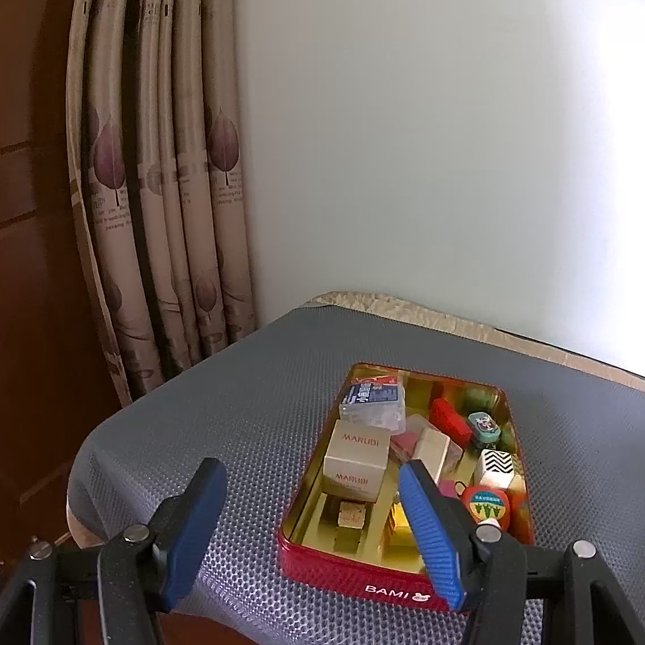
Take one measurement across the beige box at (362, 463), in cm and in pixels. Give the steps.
Actual size ≈ 4.7 cm
Opposite edges: (325, 455), (386, 468)
Size in the image = √((386 − 325)² + (468 − 455)²) = 62 px
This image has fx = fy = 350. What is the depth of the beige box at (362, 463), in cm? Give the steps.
Distance = focal length × actual size / size in the image = 350 × 4.7 / 62 = 26.5 cm
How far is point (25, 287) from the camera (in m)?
0.568
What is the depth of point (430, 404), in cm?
41.2
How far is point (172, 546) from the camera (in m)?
0.068
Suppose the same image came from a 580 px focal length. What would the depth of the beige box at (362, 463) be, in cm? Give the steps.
Distance = focal length × actual size / size in the image = 580 × 4.7 / 62 = 44.0 cm
